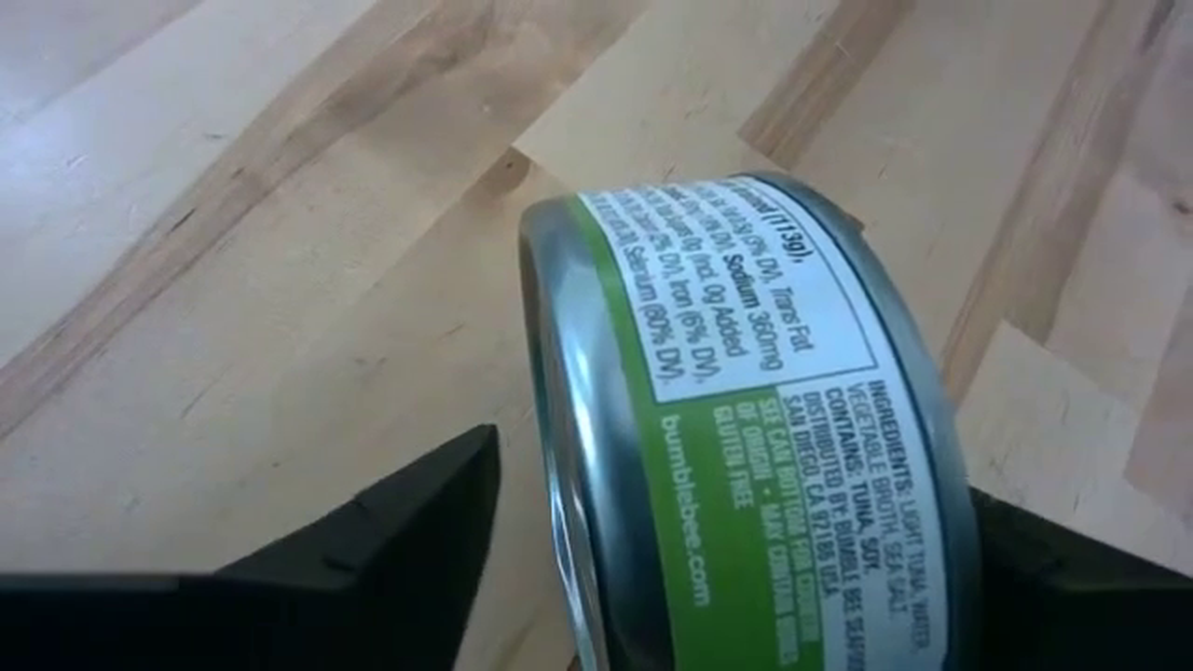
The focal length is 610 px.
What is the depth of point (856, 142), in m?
0.174
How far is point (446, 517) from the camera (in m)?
0.078
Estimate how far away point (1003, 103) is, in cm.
18.8
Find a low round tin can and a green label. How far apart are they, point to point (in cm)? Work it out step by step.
Low round tin can: pixel (765, 528), depth ≈ 5.2 cm
Green label: pixel (793, 502), depth ≈ 5.3 cm
Difference in the image plane ≈ 0.3 cm
Depth difference = 5.3 - 5.2 = 0.1 cm
Distance = sqrt(difference in the image plane^2 + depth difference^2) = sqrt(0.3^2 + 0.1^2) = 0.3 cm
